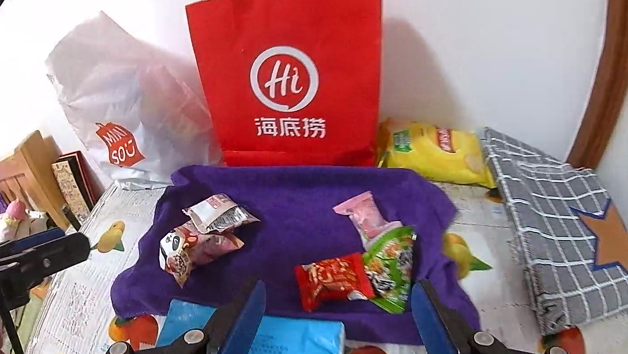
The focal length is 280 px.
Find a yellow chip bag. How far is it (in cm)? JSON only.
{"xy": [448, 155], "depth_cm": 38.2}
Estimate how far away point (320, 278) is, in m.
0.252
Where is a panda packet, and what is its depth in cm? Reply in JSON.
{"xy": [185, 248], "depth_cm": 25.2}
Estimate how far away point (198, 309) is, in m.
0.198
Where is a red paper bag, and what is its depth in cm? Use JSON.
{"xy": [289, 58], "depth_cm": 27.2}
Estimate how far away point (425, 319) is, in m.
0.094
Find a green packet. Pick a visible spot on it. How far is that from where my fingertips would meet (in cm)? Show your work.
Where the fingertips would meet: pixel (341, 288), depth ~ 12.9 cm
Green packet: pixel (389, 258), depth ~ 24.3 cm
Ahead = object depth - fingertip depth = 24.3 - 12.9 = 11.4 cm
Right of the fingertips ~ 4.4 cm
Down from the fingertips ~ 0.5 cm
Straight-line distance = sqrt(ahead**2 + right**2 + down**2) = sqrt(11.4**2 + 4.4**2 + 0.5**2) = 12.2 cm
